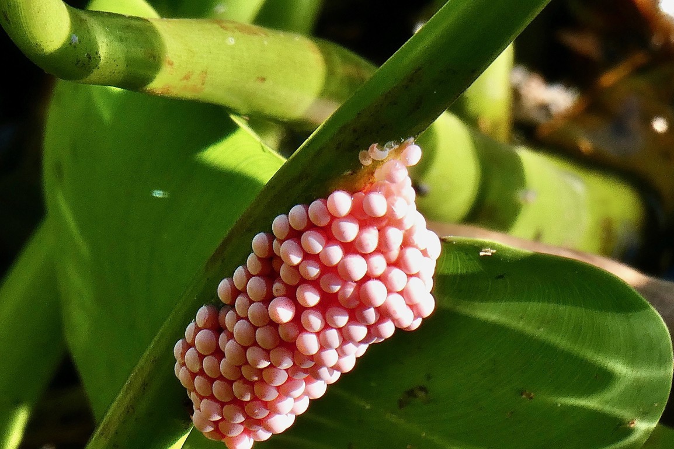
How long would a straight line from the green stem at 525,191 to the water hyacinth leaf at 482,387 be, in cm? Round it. Estimated: 6 centimetres.
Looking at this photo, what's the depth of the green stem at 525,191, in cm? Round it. 17 centimetres, roughly.
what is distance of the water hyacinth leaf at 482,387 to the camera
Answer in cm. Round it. That's 11 centimetres.
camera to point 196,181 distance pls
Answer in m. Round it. 0.12 metres from the camera.
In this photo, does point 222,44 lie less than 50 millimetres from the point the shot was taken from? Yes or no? no
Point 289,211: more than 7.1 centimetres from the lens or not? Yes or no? yes
